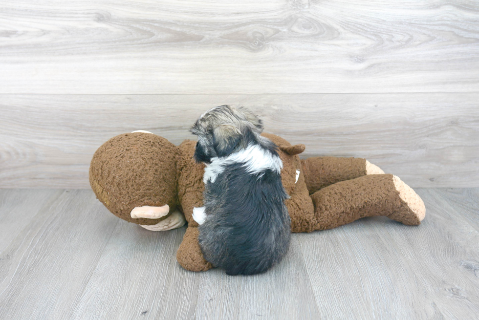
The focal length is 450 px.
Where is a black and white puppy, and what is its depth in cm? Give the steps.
Position in the image: (240, 193)
Edges: (225, 105), (251, 273)
Size in the image = √((251 − 225)² + (273 − 105)²) = 170 px
Physical size ≈ 25.0 cm
Distance from the camera = focal length × physical size ÷ size in the image = 450 × 25.0 ÷ 170 = 66.2 cm
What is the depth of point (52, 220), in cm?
82.6
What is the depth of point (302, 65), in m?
0.834
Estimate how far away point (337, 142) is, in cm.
89.2
